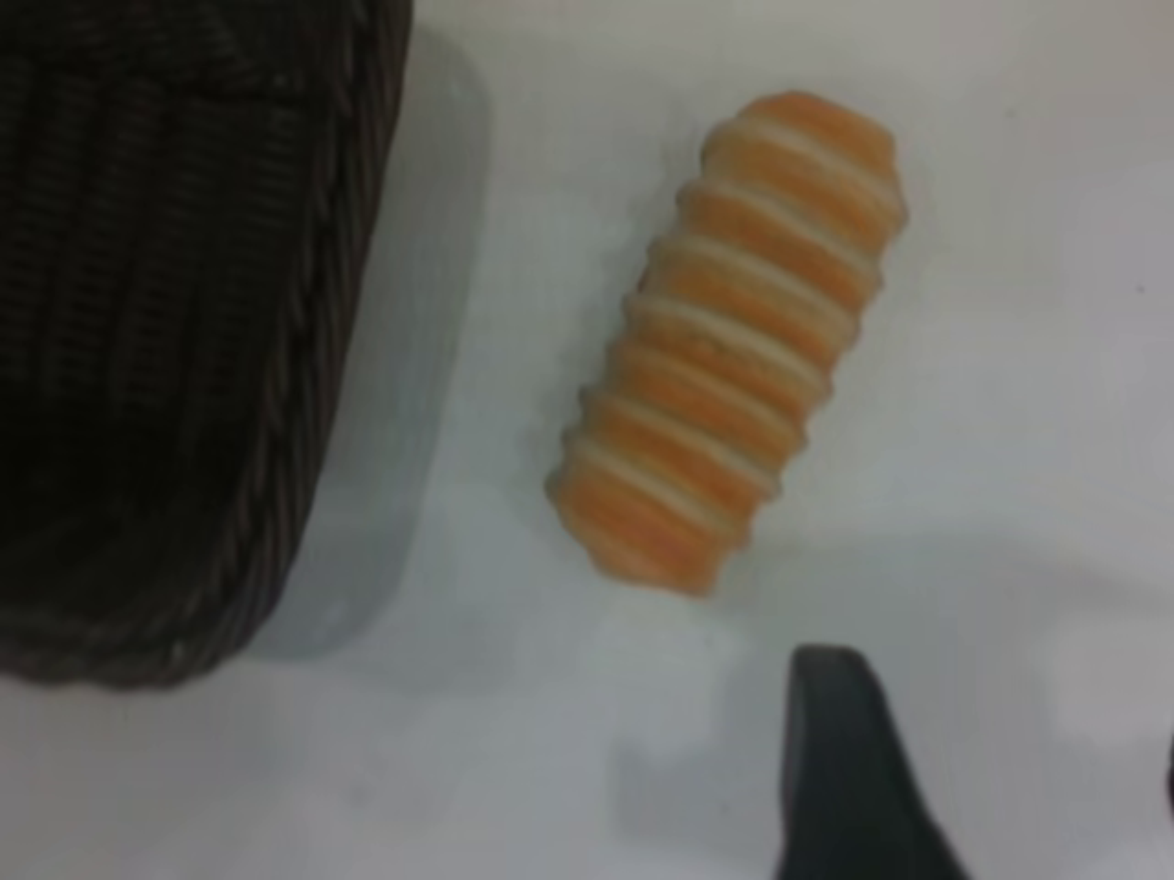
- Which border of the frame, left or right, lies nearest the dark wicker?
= left
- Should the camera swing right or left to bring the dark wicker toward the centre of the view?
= left
